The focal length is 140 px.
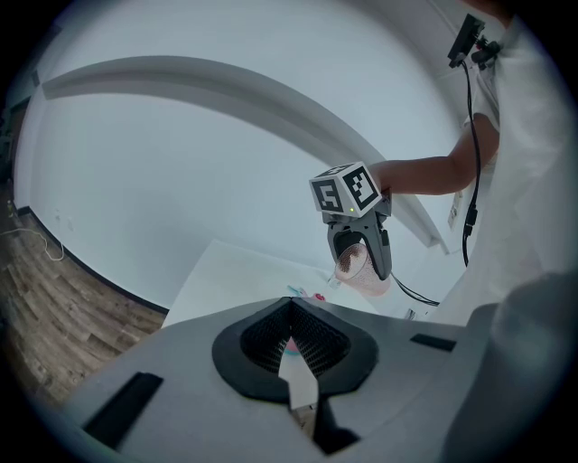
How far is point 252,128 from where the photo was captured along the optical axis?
0.537 metres

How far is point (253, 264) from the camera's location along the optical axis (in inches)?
21.42

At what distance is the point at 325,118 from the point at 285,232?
1.994 feet

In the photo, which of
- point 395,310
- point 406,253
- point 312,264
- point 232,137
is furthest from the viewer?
point 395,310

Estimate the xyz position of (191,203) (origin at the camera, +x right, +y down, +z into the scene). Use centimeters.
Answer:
(-47.7, -14.1, 56.7)

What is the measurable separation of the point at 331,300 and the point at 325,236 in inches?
14.99

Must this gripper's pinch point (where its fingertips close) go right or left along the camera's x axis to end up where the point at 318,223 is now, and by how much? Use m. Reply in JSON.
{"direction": "right", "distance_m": 0.153}

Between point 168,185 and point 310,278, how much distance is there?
0.831 meters

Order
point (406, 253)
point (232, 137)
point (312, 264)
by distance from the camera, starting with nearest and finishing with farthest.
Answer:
point (232, 137) < point (312, 264) < point (406, 253)

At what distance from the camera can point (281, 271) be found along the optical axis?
0.582 m

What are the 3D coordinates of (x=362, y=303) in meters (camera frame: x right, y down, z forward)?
(0.358, 0.351, 0.579)

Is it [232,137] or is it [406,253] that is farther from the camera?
[406,253]

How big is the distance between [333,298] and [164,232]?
890mm

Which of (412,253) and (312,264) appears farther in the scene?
(412,253)

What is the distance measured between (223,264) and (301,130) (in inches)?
27.63

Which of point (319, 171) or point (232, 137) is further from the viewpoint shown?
point (319, 171)

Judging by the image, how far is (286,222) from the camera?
2.329 feet

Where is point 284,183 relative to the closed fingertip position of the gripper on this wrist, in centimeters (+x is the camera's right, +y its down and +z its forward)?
(-3.7, -29.6, 53.8)

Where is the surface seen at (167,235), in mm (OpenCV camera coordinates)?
(-643, 18, 575)

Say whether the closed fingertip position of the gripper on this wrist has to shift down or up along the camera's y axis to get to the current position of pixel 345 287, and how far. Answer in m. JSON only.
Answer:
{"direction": "down", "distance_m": 0.249}

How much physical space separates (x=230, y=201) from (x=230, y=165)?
16.6cm

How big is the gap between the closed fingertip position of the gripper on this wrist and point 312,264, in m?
0.745

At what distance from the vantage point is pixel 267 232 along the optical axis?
70.2 centimetres

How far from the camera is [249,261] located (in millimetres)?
550

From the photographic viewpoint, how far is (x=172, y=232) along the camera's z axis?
579 millimetres

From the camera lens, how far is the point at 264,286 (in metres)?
0.440

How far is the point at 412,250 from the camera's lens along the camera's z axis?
1.117 m
